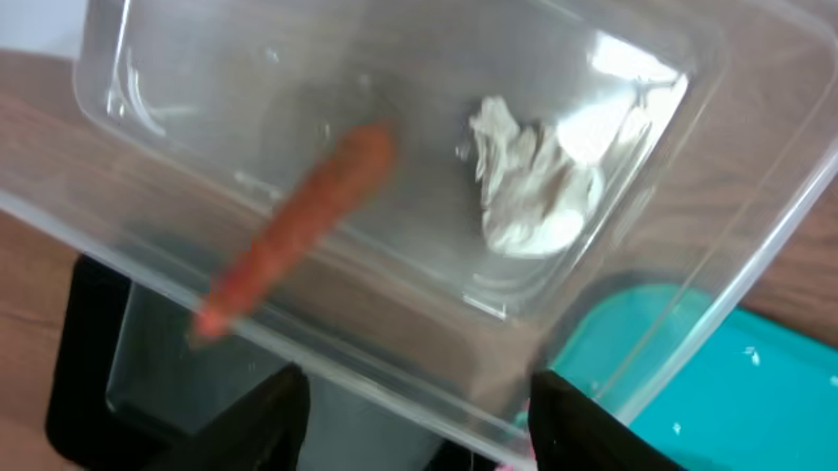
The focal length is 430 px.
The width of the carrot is 3 centimetres.
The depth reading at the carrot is 25 centimetres.
